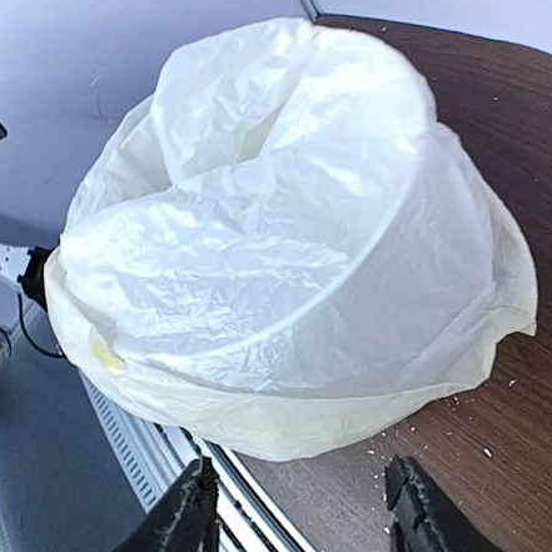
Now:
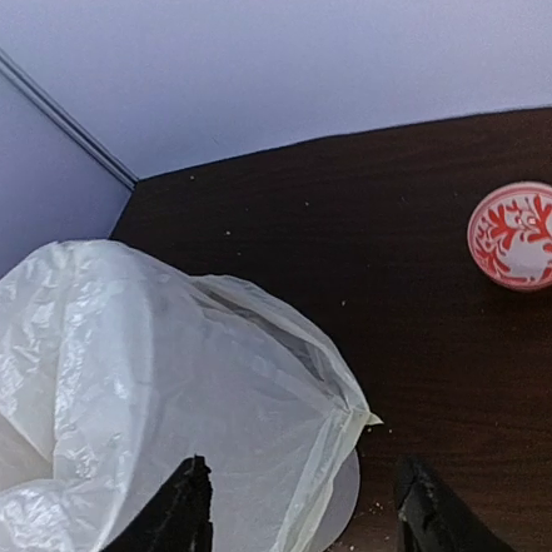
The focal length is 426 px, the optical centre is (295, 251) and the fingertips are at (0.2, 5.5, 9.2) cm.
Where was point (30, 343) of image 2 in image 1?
[238, 100]
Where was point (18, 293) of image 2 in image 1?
[244, 49]
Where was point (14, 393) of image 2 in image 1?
[196, 142]
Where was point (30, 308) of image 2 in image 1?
[253, 68]
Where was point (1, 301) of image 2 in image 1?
[223, 49]
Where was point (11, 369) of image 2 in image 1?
[205, 118]
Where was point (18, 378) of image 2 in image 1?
[208, 129]
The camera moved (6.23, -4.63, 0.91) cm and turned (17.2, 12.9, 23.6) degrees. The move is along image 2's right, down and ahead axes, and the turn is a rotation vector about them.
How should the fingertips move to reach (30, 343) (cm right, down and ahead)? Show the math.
In image 1: (238, 100)
Lens distortion: too large to triangulate
Estimated depth ≈ 23.5 cm
Right of the camera ≈ -17.2 cm
Down from the camera ≈ 6.0 cm
Offset = (right, down, depth) - fingertips = (-17.2, 6.0, 23.5) - (0.2, 5.5, 9.2) = (-17.4, 0.5, 14.3) cm
If I closed now, would that point be between the fingertips? no
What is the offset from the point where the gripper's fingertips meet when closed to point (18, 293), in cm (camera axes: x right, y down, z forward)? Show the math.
In image 1: (244, 49)
Lens distortion: too large to triangulate
Estimated depth ≈ 24.8 cm
Right of the camera ≈ -19.0 cm
Down from the camera ≈ 2.9 cm
Offset = (right, down, depth) - fingertips = (-19.0, 2.9, 24.8) - (0.2, 5.5, 9.2) = (-19.2, -2.6, 15.6) cm
If I closed now, would that point be between the fingertips? no
